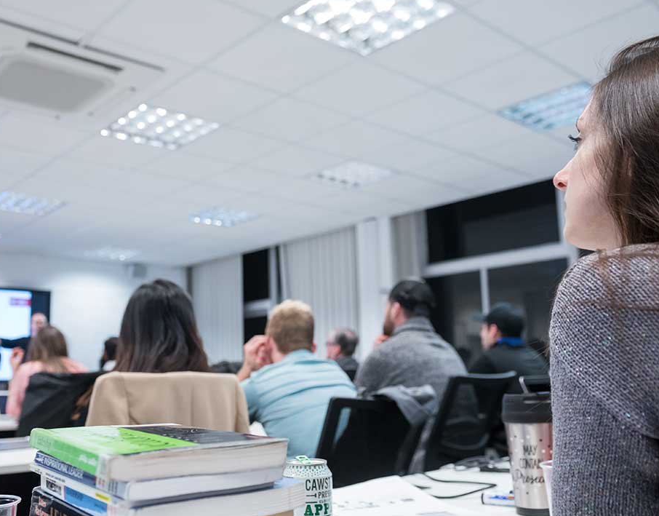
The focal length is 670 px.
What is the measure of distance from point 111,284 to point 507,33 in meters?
7.10

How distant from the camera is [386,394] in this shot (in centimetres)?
217

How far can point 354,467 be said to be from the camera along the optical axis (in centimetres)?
213

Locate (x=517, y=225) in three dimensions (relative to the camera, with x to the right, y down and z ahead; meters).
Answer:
(1.81, -0.31, 6.46)

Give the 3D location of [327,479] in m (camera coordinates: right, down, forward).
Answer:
(0.00, 0.34, 1.01)

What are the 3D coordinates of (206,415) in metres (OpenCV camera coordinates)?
(-0.37, 0.47, 2.00)

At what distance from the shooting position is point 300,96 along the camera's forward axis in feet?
12.6

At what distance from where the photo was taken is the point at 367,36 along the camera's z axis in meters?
3.26

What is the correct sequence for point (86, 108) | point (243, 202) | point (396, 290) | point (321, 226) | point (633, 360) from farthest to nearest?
point (321, 226), point (243, 202), point (86, 108), point (396, 290), point (633, 360)

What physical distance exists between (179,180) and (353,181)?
1.45 m

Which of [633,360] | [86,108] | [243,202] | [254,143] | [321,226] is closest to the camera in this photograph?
[633,360]

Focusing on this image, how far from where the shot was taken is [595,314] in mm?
625

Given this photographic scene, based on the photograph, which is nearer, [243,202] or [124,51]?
[124,51]

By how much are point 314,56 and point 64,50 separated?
1.20 metres

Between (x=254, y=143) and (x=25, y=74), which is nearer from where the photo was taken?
(x=25, y=74)

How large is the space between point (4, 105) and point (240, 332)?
562cm

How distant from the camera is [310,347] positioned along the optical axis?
257cm

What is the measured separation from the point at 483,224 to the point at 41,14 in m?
4.76

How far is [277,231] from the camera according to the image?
749 cm

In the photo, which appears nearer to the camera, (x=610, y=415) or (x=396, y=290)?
(x=610, y=415)

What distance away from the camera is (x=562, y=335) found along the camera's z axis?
0.66 m

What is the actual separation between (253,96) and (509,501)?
3003 millimetres

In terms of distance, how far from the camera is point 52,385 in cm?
248
